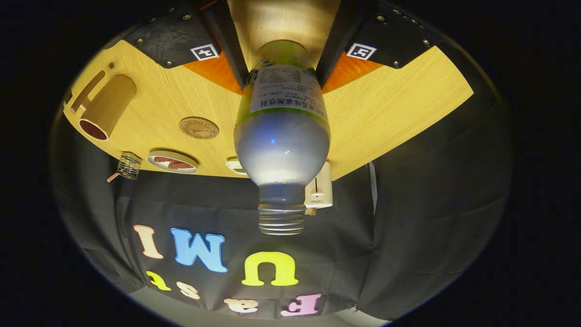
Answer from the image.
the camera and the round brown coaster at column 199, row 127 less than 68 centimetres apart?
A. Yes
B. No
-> A.
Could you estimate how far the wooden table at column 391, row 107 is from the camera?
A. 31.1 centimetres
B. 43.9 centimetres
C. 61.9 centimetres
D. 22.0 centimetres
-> D.
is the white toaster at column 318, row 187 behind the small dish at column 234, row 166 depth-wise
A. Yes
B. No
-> B.
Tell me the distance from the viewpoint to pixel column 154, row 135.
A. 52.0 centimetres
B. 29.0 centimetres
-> B.
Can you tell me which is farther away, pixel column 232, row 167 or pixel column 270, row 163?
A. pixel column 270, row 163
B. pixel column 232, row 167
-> B.
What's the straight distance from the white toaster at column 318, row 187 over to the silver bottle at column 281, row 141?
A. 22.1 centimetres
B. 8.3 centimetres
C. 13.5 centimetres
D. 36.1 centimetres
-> D.
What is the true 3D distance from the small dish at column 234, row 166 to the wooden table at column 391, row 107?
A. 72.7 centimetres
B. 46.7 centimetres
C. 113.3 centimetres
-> B.
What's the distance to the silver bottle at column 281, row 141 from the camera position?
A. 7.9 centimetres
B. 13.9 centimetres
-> A.
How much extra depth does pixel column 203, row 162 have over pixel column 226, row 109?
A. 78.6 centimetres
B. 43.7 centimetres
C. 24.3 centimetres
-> C.
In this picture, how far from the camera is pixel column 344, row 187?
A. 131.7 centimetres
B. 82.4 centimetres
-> B.
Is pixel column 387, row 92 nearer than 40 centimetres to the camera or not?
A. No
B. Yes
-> B.
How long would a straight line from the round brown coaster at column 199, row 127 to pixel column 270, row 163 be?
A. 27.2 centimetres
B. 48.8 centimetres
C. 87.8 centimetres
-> A.
